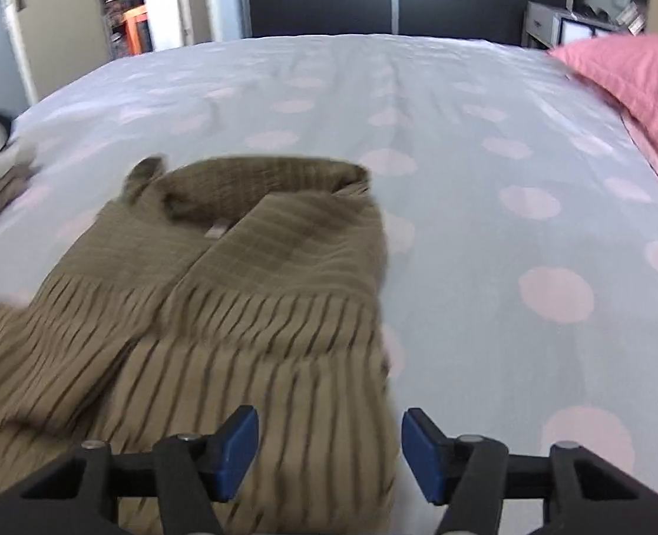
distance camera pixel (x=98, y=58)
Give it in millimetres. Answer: That's 2052mm.
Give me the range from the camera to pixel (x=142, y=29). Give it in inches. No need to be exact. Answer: It's about 122in away.
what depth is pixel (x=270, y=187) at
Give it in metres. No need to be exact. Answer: Roughly 0.40m.
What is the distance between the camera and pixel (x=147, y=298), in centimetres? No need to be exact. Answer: 30cm from the camera.
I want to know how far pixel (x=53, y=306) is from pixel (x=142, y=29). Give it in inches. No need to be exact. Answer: approx 147in
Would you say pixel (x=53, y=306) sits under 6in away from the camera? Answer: Nope
